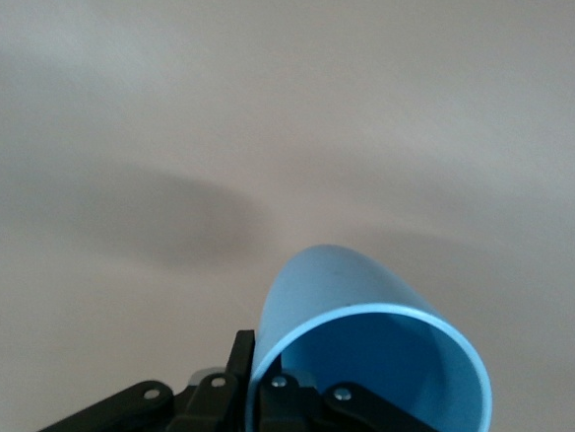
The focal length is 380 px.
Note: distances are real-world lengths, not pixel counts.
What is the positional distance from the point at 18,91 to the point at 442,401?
0.334 meters

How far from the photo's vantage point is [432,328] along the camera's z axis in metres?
0.160

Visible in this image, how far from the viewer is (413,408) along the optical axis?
0.509 feet

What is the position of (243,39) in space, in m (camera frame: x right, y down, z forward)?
(-0.032, -0.128, 0.278)

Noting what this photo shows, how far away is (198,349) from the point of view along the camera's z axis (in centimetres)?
33.8

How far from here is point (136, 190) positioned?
30.1cm

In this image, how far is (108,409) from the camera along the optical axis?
0.339 ft

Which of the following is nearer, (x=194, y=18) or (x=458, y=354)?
(x=458, y=354)

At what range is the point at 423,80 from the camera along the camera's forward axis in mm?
290

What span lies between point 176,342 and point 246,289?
8.2cm

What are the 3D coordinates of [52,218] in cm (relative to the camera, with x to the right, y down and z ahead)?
(-19.0, 0.2, 30.3)

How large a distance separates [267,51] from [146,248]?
0.181 m

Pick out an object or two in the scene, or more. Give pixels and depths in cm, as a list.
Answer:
- cup (348, 294): 13.0 cm

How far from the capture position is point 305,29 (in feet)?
0.913

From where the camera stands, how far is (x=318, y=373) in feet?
0.655

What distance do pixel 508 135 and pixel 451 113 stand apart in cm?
5.1

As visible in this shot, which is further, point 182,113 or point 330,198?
point 330,198

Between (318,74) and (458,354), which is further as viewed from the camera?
(318,74)
